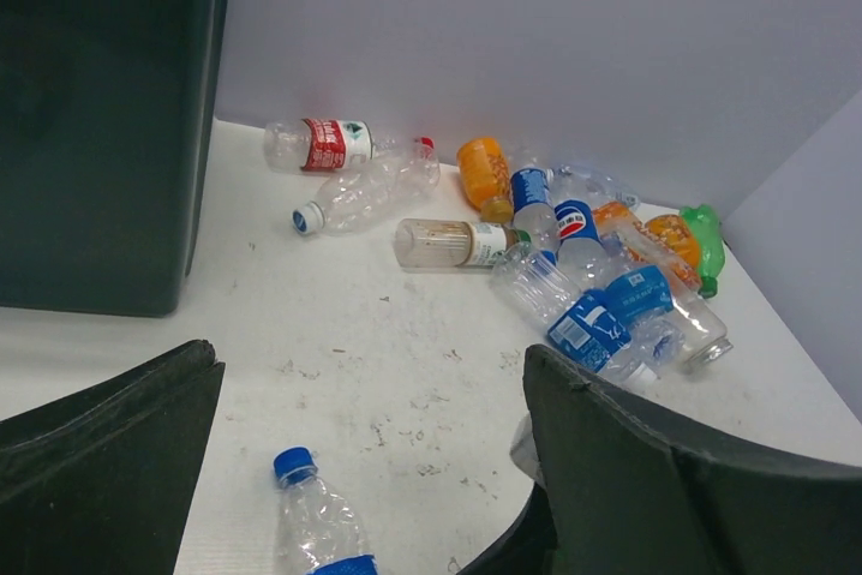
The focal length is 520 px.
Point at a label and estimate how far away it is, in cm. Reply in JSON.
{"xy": [588, 334], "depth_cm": 56.0}
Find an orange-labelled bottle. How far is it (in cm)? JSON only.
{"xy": [483, 163], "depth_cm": 70.2}
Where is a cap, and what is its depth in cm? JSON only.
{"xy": [309, 220], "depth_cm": 57.4}
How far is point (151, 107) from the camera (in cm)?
29.7
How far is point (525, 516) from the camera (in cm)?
29.4
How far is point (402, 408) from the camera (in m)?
0.489
